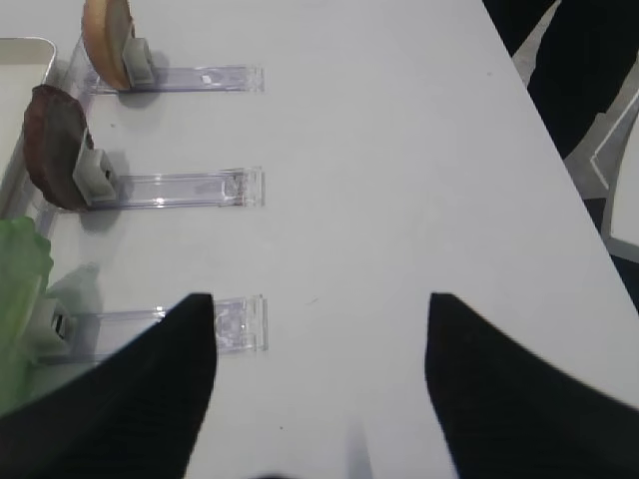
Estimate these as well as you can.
Query: How far away along the pointing direction is the small pale bun @ (x=108, y=38) from the gripper fingertips? Use a full sentence.
Result: Measured along the approach axis, the fingertips are short of the small pale bun @ (x=108, y=38) by 13.3 inches.
Query: Between the spare lettuce leaf @ (x=20, y=289) and the spare meat patty @ (x=55, y=145), which sits closer to the tool tip? Use a full sentence.
Result: Out of the spare lettuce leaf @ (x=20, y=289) and the spare meat patty @ (x=55, y=145), the TCP is closer to the spare lettuce leaf.
Query: is the small pale bun @ (x=108, y=38) left of the jaws
Answer yes or no.
Result: yes
